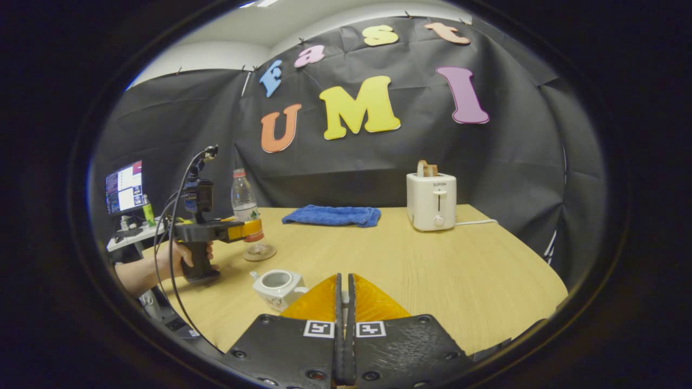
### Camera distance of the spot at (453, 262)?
approx. 30.8 cm

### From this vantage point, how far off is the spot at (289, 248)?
approx. 46.7 cm

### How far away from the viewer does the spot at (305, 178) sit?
approx. 90.8 cm

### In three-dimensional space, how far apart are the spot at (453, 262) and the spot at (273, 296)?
approx. 34.3 cm

